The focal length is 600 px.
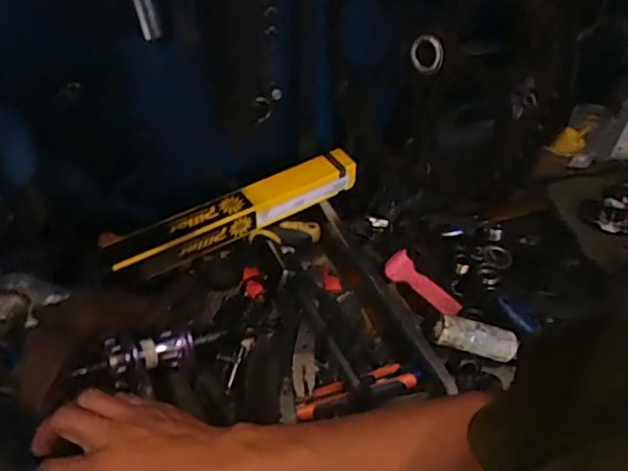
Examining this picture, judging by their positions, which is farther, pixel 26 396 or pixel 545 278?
pixel 545 278

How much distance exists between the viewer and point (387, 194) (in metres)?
0.594

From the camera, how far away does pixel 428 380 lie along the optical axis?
24.34 inches

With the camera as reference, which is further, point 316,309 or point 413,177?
point 316,309

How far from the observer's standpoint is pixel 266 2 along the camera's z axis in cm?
62.3

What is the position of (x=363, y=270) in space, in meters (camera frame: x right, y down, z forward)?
(0.060, 0.043, 0.727)

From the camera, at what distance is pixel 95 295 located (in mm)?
621

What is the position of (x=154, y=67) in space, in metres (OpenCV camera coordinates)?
(-0.168, -0.177, 0.643)

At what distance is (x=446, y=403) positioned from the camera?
1.545 feet

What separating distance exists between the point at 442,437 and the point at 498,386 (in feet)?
0.885

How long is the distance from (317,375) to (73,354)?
9.82 inches

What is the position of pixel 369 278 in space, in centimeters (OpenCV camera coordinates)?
(6.6, 5.2, 71.3)

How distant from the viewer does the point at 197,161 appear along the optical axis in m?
0.711

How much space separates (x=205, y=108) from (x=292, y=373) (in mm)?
311

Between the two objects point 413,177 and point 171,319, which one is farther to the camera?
point 171,319

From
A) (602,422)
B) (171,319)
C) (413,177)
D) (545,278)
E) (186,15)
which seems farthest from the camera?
(545,278)

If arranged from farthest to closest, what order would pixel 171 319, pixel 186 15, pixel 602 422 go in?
pixel 171 319 > pixel 186 15 > pixel 602 422

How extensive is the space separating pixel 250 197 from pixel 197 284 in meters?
0.129

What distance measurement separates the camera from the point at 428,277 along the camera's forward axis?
83.3 centimetres

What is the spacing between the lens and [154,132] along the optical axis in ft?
2.235

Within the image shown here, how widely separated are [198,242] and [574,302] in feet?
1.628

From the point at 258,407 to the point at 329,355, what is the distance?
9.6 cm

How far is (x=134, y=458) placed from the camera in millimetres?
425
